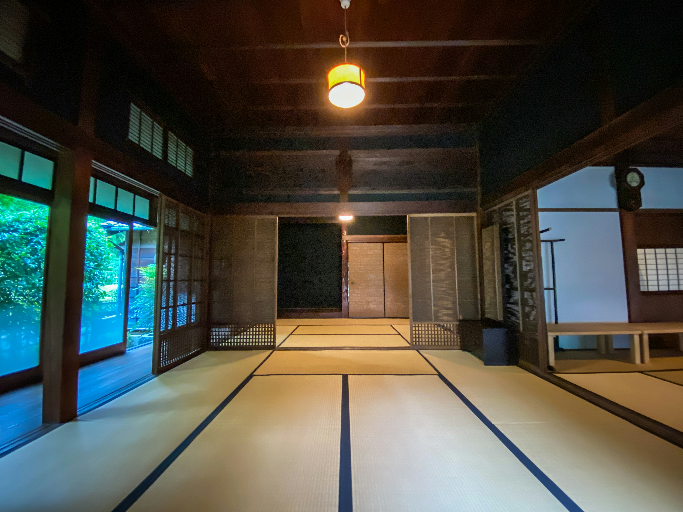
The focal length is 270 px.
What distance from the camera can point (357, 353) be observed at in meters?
3.75

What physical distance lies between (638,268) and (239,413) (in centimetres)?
554

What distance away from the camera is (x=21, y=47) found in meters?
1.69

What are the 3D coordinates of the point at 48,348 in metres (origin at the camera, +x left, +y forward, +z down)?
(2.07, 1.94, 0.65)

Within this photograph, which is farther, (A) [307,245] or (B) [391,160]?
(A) [307,245]

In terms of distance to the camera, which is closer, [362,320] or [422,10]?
[422,10]

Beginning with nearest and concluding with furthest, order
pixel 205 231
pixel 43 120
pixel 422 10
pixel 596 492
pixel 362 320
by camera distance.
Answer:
pixel 596 492 < pixel 43 120 < pixel 422 10 < pixel 205 231 < pixel 362 320

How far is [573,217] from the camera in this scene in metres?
4.02

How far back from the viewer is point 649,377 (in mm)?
2723

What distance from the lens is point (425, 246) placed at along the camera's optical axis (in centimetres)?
413

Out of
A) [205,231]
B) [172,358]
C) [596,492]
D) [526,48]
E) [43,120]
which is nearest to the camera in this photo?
[596,492]

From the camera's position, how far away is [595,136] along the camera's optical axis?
2.09 metres

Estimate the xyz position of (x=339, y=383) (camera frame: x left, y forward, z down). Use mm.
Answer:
(18, 2664, 1234)

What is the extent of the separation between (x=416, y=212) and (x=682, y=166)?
415 centimetres

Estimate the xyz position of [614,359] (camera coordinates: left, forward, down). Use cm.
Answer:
(-336, 338, 127)

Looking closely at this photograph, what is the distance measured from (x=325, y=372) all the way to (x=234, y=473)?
1618 mm

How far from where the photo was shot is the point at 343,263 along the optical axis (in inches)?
294

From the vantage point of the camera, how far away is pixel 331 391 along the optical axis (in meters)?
2.46

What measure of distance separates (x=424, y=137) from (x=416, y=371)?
3.31m

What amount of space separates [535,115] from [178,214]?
13.4 ft

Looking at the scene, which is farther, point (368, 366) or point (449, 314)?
point (449, 314)

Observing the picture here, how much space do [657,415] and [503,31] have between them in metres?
3.31

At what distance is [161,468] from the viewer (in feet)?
4.77
